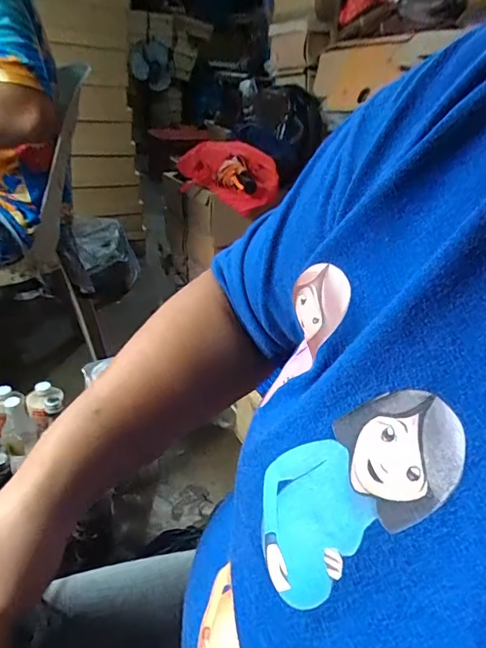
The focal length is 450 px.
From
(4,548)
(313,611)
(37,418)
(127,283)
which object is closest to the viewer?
(313,611)

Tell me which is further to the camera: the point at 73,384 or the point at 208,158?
the point at 73,384

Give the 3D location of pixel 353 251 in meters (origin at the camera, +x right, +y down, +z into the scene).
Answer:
(0.050, -0.033, 0.206)

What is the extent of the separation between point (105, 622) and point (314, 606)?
208 millimetres

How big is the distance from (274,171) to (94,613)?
99.4cm

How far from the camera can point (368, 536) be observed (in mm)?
156

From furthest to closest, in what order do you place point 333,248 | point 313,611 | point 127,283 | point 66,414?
point 127,283, point 66,414, point 333,248, point 313,611

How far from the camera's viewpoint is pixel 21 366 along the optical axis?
1.296m

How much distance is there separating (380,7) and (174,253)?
886mm

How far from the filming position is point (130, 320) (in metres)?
1.312

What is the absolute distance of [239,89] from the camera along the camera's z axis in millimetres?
2335

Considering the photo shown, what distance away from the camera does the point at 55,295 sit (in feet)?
5.259

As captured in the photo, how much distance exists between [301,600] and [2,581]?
163 millimetres

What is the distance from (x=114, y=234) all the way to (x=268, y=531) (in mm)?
1599

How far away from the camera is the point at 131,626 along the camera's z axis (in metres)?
0.300

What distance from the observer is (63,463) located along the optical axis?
26.3 cm

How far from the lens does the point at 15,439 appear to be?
0.887m

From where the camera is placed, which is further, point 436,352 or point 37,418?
point 37,418

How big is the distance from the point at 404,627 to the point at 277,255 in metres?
0.198

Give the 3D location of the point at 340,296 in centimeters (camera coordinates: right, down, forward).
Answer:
(4.4, -1.3, 20.7)

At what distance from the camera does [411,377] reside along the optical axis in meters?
0.165

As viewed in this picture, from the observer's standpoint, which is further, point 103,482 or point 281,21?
point 281,21

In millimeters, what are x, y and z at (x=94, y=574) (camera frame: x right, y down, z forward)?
(-115, 194, 352)
